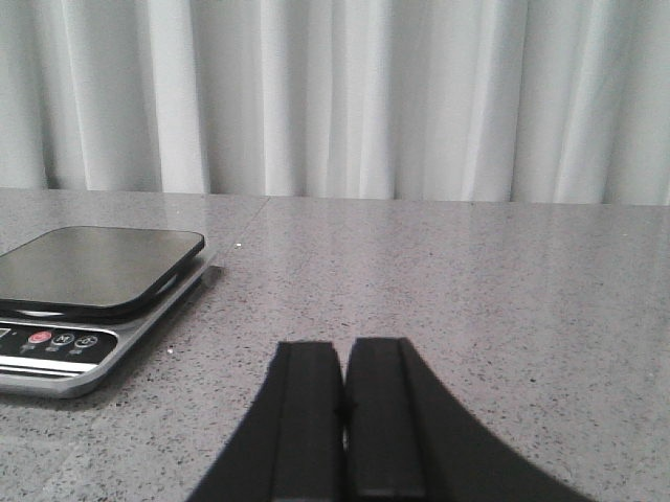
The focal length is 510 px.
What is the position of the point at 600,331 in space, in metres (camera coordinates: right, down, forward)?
(0.188, 0.065, 0.364)

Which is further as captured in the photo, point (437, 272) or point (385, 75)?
point (385, 75)

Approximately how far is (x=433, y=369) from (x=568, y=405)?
0.075m

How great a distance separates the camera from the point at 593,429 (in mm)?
268

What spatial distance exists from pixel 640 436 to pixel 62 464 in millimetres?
282

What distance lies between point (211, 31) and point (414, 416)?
69.2cm

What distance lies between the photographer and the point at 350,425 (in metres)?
0.081

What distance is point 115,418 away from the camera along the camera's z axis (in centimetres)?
27.2

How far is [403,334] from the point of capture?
35.8 cm

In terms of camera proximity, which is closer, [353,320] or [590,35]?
[353,320]

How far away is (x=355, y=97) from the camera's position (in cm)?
68.2

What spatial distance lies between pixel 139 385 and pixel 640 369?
30.1 centimetres

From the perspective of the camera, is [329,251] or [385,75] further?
[385,75]

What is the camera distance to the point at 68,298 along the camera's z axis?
328 mm

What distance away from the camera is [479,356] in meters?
0.332

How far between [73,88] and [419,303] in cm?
55.8

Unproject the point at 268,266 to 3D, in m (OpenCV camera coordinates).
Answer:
(-0.058, 0.025, 0.473)

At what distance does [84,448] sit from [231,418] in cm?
7.1

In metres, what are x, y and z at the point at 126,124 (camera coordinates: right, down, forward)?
(-0.292, -0.162, 0.737)

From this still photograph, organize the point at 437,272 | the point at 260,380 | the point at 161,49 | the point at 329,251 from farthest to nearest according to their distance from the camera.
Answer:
the point at 161,49 → the point at 329,251 → the point at 437,272 → the point at 260,380

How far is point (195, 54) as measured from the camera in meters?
0.672

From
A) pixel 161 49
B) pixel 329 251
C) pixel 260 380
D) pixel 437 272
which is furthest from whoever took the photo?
pixel 161 49

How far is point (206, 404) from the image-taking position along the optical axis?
0.284 meters
